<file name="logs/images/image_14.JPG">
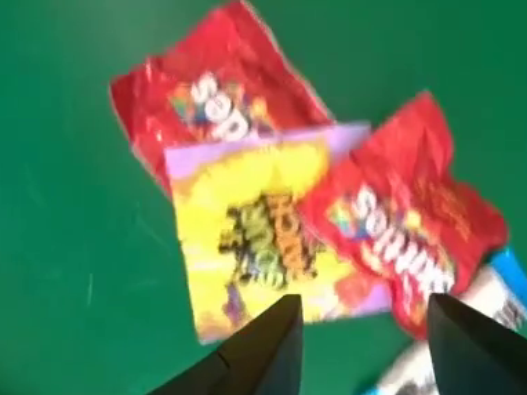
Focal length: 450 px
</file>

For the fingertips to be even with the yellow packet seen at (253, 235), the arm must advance 62 millimetres.
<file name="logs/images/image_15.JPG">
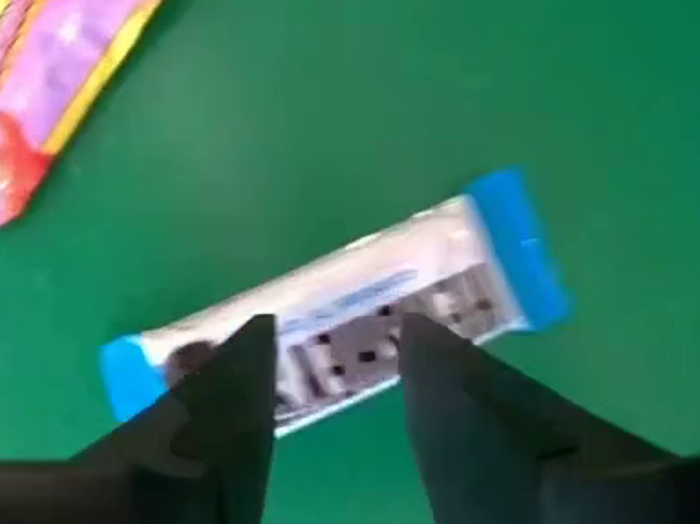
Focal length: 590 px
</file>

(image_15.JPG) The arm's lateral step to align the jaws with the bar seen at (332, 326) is 2 millimetres to the left.
